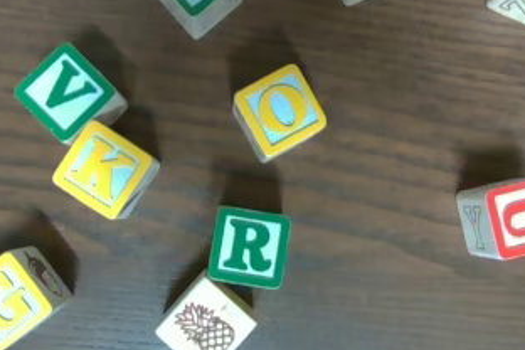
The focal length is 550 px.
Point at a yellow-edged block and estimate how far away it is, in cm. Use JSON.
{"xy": [280, 115], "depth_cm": 22.4}
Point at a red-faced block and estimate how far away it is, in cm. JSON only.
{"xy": [509, 211], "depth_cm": 22.8}
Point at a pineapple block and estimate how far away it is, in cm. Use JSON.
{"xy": [209, 323], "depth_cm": 21.8}
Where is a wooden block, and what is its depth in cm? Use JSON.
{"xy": [14, 291], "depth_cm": 21.4}
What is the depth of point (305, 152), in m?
0.25
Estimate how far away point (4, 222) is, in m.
0.24
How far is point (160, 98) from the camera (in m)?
0.25
